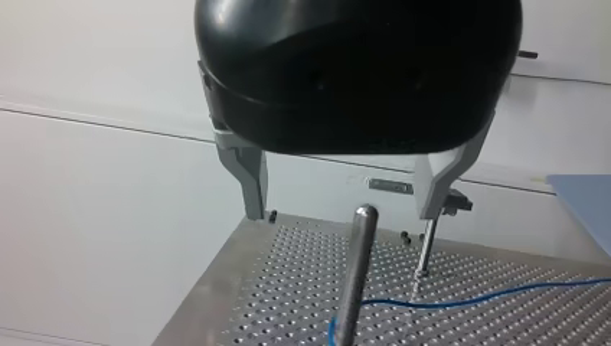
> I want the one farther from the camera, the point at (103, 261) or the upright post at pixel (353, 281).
point at (103, 261)
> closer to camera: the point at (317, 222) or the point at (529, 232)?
point at (317, 222)
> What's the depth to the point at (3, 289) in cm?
129.9
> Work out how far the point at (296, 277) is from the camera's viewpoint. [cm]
48.6
